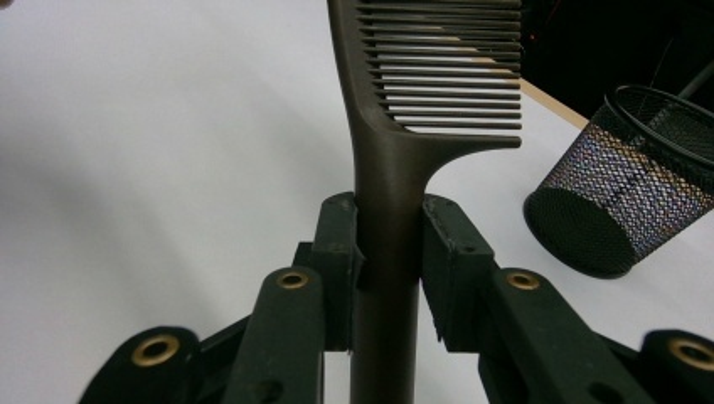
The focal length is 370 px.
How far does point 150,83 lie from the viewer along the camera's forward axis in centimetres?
27.8

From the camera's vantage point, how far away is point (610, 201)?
21.2cm

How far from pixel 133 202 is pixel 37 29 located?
0.21 m

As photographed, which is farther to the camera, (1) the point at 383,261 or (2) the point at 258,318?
(1) the point at 383,261

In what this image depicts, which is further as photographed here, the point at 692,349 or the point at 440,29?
the point at 440,29

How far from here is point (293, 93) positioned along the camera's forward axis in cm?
31.6

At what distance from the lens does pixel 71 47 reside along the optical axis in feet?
0.94

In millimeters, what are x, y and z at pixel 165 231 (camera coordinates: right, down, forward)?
(-101, 16, 193)

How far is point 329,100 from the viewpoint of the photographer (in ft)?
1.06

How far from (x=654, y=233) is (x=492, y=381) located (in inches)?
8.39

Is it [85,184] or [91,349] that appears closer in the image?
[91,349]

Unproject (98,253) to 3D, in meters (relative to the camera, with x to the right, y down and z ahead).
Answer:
(-0.125, 0.025, 0.176)

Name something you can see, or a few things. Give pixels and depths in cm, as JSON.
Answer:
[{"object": "teeth", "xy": [447, 68], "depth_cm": 8.5}]

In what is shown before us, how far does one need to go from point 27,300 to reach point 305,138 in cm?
18.1

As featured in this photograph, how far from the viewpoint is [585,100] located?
1.49 meters

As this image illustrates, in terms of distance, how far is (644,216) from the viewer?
0.678ft

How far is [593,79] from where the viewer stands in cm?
144.7

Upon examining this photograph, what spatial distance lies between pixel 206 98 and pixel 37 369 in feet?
0.67
